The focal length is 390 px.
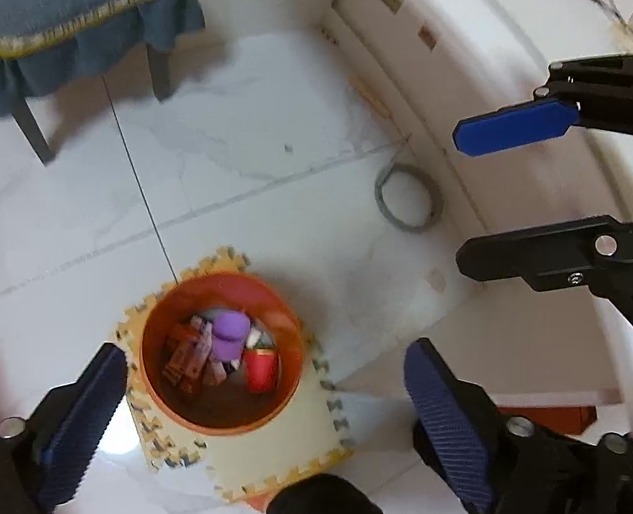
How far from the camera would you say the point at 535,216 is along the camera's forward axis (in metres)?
0.809

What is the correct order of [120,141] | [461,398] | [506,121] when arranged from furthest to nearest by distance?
[120,141] → [506,121] → [461,398]

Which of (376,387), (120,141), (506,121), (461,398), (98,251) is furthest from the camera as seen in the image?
(120,141)

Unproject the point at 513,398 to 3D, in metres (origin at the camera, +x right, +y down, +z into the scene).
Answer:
(0.201, 0.139, 0.331)

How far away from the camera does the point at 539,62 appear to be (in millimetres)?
235

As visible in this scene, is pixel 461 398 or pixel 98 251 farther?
pixel 98 251

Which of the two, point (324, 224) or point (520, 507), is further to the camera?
point (324, 224)

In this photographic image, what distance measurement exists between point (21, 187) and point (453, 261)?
1150 mm

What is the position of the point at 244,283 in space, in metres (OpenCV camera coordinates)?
(-0.100, 0.037, 0.531)

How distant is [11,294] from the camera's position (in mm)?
665

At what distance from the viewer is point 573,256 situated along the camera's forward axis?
9.2 cm

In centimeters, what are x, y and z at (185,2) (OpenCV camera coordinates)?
(-24.7, -51.8, 62.1)

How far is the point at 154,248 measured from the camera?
0.799 m

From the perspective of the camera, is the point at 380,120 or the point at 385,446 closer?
the point at 385,446

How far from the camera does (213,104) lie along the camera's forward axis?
0.951 m

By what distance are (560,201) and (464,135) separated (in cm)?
9.8

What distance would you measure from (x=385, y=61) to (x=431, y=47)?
0.205 meters

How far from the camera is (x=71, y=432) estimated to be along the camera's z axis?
0.225 feet

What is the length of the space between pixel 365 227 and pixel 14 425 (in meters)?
0.925

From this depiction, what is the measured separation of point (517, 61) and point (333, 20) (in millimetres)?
1086

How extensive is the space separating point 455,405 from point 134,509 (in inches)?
33.09

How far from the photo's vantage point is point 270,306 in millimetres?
567

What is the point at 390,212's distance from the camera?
3.246 ft
